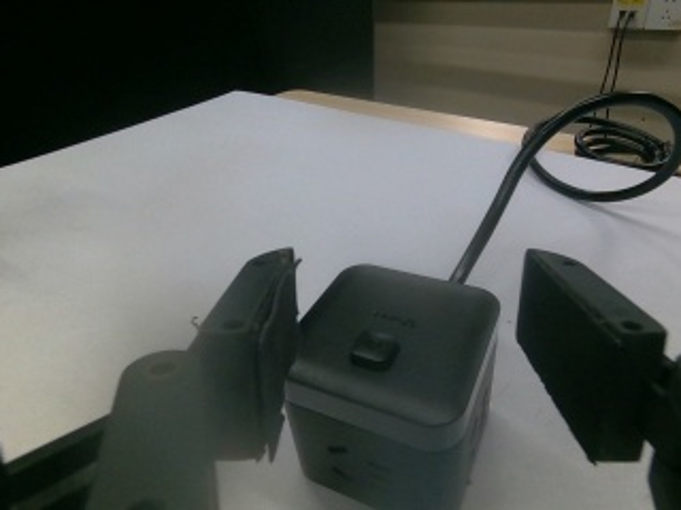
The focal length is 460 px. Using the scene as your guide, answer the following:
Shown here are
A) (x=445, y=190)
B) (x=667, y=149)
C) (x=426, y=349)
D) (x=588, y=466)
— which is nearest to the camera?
(x=426, y=349)

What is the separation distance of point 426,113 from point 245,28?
0.563 meters

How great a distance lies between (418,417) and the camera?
119 millimetres

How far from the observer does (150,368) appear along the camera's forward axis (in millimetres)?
70

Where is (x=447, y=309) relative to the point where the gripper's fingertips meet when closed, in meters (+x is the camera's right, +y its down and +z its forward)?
(0.019, 0.011, 0.036)

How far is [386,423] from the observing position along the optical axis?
125mm

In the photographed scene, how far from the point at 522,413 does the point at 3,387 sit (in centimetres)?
23.2

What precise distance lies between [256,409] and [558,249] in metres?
0.233

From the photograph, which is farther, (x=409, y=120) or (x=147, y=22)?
(x=147, y=22)

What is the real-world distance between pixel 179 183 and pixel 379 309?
291mm

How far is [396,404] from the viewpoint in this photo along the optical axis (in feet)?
0.400

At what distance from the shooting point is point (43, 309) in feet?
0.883

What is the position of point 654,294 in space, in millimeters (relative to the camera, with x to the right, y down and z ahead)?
(158, 20, 223)

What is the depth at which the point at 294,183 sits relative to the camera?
1.210 ft

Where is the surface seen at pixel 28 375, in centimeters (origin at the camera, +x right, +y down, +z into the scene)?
(-14.8, 5.7, 22.7)

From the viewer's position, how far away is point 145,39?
0.778 meters

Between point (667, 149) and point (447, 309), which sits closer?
point (447, 309)

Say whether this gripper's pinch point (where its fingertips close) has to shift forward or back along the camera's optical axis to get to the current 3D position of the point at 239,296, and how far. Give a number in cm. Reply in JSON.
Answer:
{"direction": "back", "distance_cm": 2.3}

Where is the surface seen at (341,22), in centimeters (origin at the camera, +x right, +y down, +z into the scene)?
(0.4, -58.6, 116.1)

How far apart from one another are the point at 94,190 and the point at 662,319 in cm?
41.3

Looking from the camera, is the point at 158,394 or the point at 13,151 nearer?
the point at 158,394

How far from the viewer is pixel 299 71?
1073 millimetres

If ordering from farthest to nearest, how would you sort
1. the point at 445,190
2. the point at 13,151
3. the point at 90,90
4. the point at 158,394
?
the point at 90,90
the point at 13,151
the point at 445,190
the point at 158,394

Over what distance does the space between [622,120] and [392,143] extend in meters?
1.173

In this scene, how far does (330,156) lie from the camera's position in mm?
406

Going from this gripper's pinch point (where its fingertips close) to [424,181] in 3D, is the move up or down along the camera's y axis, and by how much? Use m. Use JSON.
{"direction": "up", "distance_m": 0.062}

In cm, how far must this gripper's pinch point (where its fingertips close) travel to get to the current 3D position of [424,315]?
3.9
